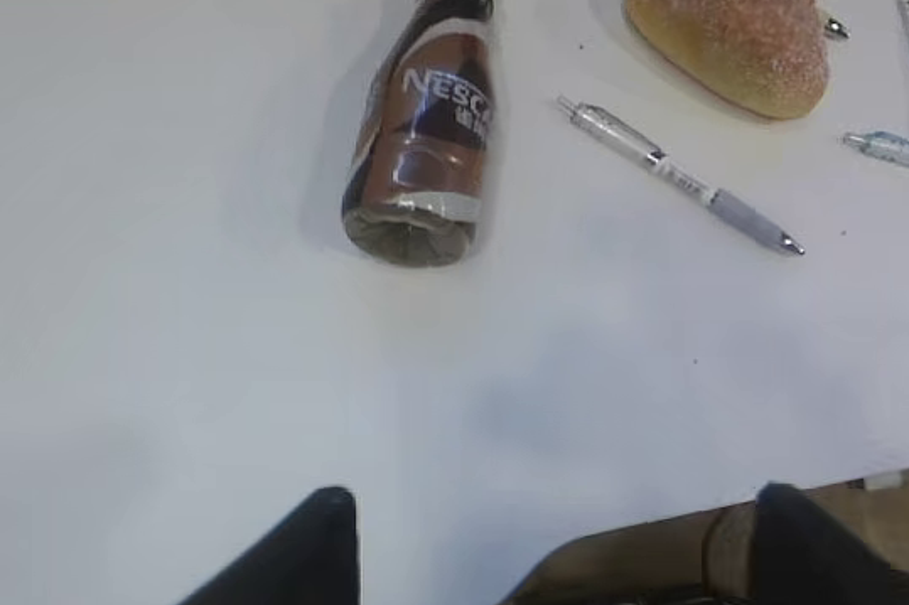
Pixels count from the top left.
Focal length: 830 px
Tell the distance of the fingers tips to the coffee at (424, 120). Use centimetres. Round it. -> approx 26 centimetres
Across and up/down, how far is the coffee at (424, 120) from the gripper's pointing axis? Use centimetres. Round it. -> left: 5 centimetres, then up: 3 centimetres
